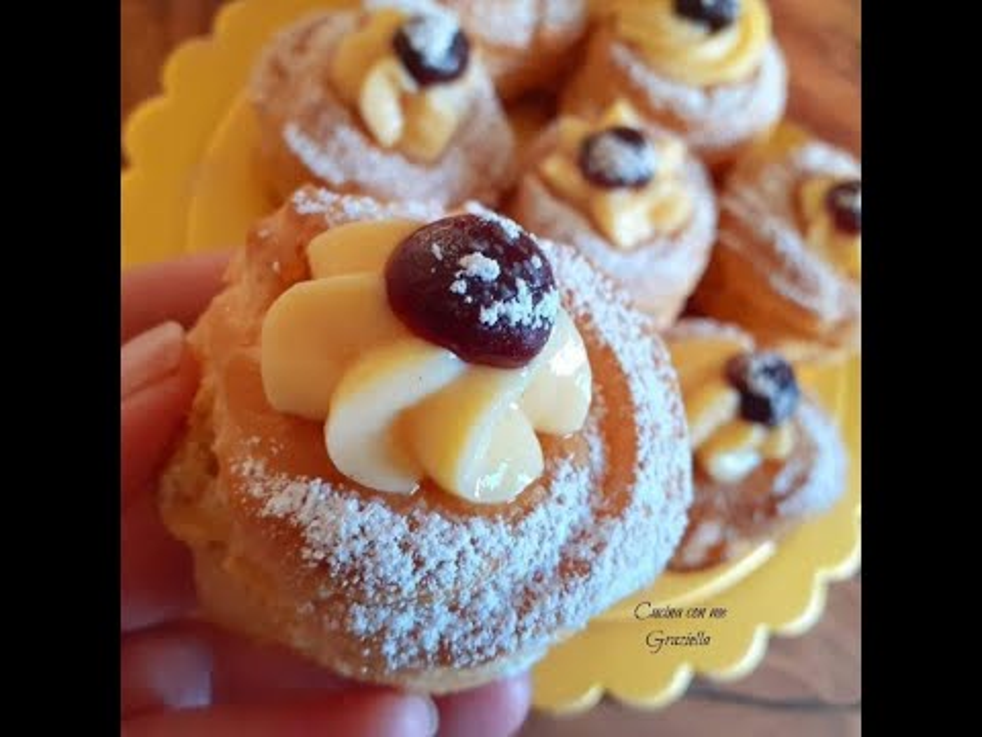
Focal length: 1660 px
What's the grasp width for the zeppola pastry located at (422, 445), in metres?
0.069m
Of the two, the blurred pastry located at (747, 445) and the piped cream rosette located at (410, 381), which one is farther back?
The blurred pastry
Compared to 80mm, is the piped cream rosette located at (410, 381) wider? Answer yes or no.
No
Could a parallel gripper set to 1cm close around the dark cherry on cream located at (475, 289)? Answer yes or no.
No
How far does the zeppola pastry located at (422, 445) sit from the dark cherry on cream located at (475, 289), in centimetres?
2.5cm
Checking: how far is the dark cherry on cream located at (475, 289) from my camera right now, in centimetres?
20.8cm
